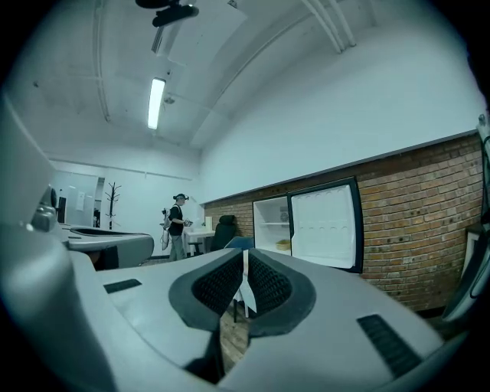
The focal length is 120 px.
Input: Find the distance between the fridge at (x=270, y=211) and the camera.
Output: 1.19 m
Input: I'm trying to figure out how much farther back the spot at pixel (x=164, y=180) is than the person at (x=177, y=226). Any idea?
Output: 0.56 m
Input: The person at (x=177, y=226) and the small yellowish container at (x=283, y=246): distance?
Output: 2.13 m
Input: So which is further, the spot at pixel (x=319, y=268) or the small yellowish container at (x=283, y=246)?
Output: the small yellowish container at (x=283, y=246)
